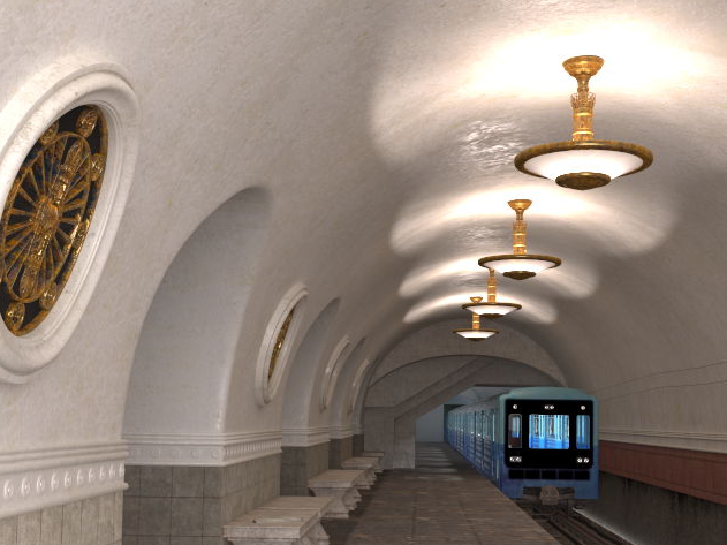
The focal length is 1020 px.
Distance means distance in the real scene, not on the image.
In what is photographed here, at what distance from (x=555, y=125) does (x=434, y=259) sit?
21.6 ft

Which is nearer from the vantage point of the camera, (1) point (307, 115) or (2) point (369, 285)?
(1) point (307, 115)

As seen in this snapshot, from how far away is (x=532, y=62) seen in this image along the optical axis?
7540mm

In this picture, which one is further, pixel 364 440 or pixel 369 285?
pixel 364 440

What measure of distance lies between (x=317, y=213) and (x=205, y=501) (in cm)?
249

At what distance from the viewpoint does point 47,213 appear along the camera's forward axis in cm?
379

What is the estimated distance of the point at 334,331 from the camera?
14.1m

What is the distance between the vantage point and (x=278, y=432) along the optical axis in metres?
11.0

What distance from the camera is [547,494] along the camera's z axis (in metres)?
21.5

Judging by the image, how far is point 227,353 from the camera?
26.4 feet

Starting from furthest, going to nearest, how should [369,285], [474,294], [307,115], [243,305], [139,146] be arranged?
1. [474,294]
2. [369,285]
3. [243,305]
4. [307,115]
5. [139,146]

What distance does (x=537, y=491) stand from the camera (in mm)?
22308

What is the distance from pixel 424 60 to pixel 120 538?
3589 millimetres

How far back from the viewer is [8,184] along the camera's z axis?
3.29 meters

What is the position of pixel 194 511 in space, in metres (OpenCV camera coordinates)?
(-1.32, 1.86, 7.94)

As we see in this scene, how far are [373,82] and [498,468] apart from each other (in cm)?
1641

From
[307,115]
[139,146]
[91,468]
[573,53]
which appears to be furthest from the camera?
[573,53]

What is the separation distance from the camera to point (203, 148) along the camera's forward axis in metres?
5.25

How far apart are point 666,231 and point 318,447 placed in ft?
21.3

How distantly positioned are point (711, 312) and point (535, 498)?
1113cm

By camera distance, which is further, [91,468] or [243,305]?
[243,305]

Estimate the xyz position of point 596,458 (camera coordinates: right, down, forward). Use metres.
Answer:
(5.03, 4.00, 21.66)

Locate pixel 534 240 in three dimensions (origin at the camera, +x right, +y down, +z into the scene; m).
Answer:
(2.48, -0.47, 14.81)
